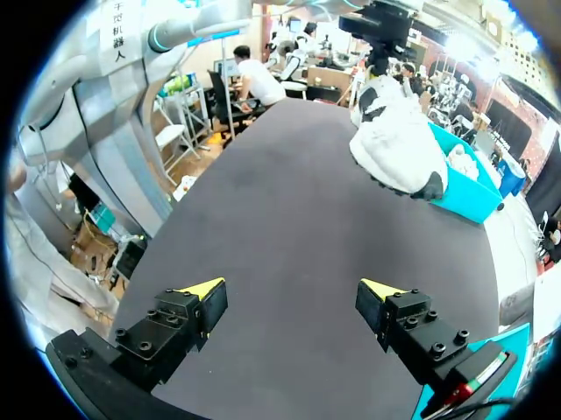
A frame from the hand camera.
1. Check whether the distance from the camera to the spot at pixel [344, 185] exceeds 300 millimetres. Answer yes or no.
yes
2. is the spot at pixel [388, 207] closer than 800 millimetres to the camera
Answer yes or no.
yes
3. distance camera the spot at pixel [307, 168]
Use a full sentence.
The estimated depth of the spot at pixel [307, 168] from the camera is 495 millimetres.
4. Of the spot at pixel [367, 210] and the spot at pixel [260, 91], which one is farther from the camera? Use a full sentence.
Of the spot at pixel [260, 91] and the spot at pixel [367, 210], the camera is farther from the spot at pixel [260, 91].
